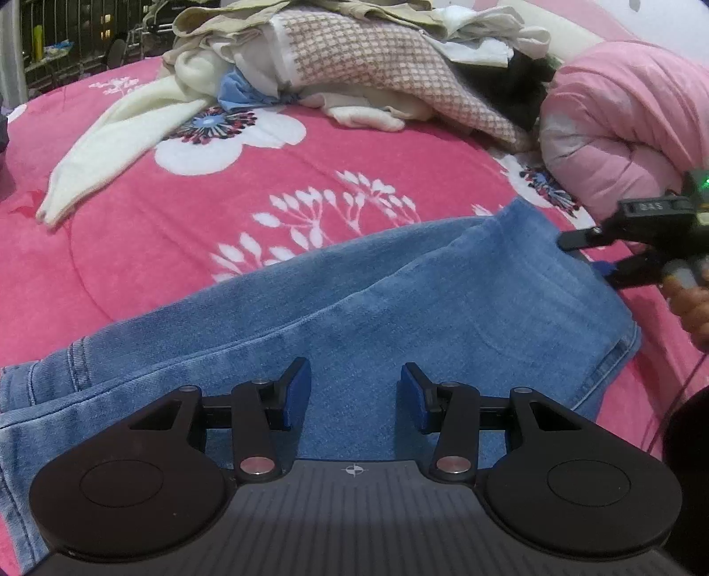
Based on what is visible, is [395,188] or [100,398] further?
[395,188]

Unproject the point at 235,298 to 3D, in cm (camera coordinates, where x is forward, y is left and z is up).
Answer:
(16.7, 6.3, -0.3)

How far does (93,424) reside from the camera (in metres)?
0.10

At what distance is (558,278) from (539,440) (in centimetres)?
21.0

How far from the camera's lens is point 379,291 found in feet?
0.63

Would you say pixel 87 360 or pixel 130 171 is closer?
pixel 87 360

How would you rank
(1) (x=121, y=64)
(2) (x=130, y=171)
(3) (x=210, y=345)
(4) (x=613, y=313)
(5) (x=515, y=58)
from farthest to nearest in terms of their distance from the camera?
(1) (x=121, y=64), (5) (x=515, y=58), (2) (x=130, y=171), (4) (x=613, y=313), (3) (x=210, y=345)

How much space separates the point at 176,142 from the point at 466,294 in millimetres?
338

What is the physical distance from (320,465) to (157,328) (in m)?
0.12

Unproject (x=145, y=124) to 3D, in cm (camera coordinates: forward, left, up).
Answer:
(31.7, 26.5, 21.2)

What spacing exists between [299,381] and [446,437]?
2.52 inches

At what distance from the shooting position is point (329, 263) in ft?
0.67

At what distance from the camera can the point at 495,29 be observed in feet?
1.16

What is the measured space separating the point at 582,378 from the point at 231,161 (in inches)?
13.78

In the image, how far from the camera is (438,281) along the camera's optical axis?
206mm

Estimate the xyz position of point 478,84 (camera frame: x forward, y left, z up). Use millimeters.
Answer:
(403, -183, 312)

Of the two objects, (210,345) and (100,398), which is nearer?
(100,398)

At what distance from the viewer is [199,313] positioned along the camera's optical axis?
15.6 cm

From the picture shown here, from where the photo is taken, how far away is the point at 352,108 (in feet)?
1.26

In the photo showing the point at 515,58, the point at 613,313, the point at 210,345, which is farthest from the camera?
the point at 515,58

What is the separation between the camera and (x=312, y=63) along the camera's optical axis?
0.34 metres

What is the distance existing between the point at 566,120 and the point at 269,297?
0.47m

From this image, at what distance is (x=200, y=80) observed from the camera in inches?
13.99
